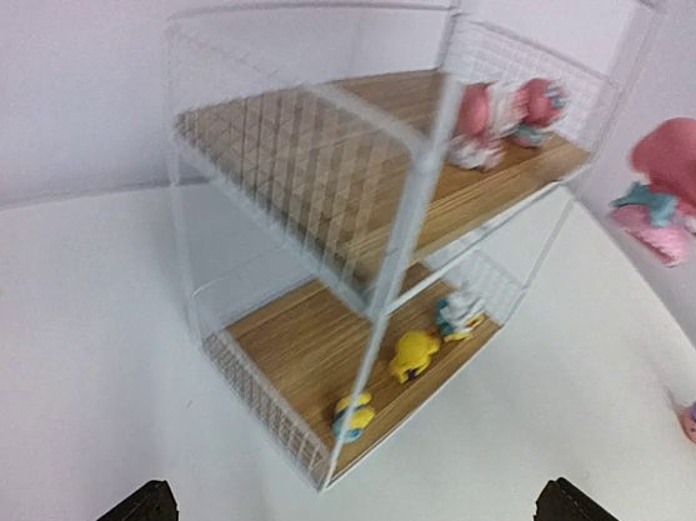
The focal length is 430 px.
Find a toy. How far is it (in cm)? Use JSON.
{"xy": [415, 349], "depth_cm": 39.3}
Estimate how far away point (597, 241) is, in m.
0.716
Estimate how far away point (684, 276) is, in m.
0.614
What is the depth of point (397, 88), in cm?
33.8
